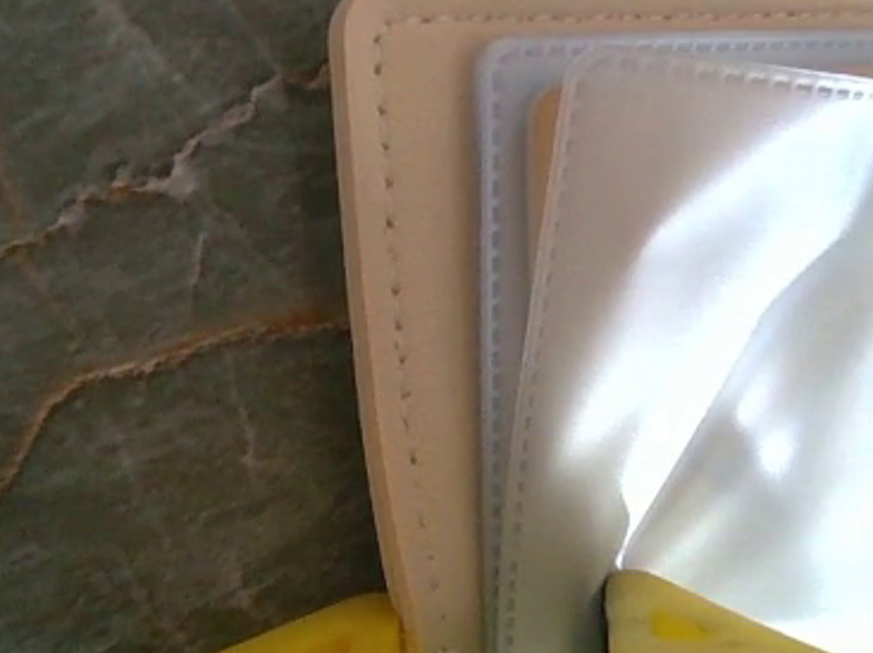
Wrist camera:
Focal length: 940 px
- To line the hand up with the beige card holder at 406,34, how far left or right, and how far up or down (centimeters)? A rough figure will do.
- 1 centimeter to the left and 6 centimeters up
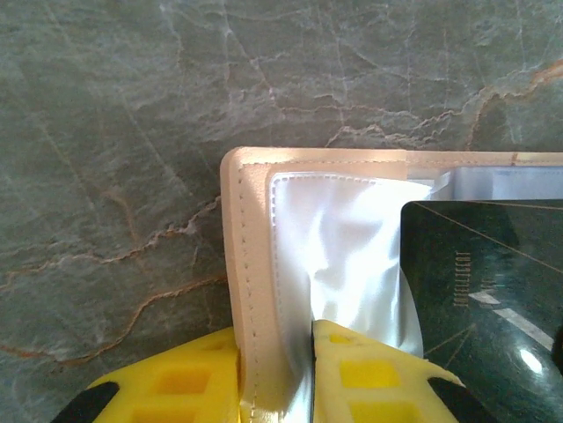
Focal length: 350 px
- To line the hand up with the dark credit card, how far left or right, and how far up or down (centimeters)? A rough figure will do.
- 5 centimeters to the right and 2 centimeters up
